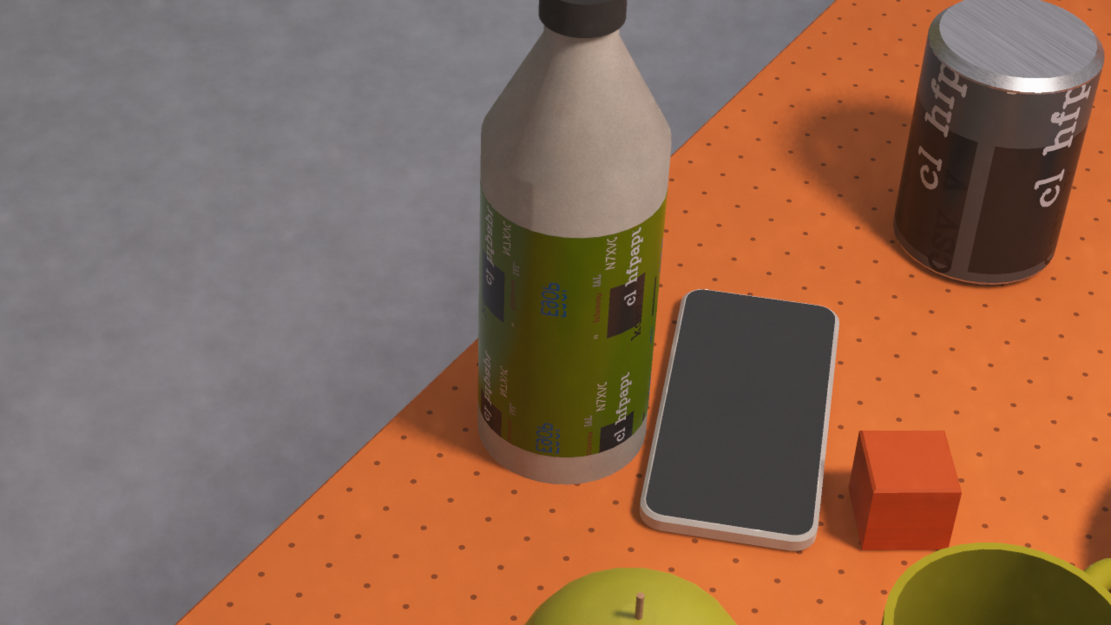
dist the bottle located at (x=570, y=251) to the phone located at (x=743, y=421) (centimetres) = 13.5
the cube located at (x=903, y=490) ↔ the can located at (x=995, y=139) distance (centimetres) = 17.4
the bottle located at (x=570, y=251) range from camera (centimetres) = 68.0
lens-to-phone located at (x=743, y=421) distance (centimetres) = 77.5
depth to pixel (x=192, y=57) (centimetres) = 244.3
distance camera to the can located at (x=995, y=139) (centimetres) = 80.5
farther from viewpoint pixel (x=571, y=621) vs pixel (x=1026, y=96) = pixel (x=1026, y=96)
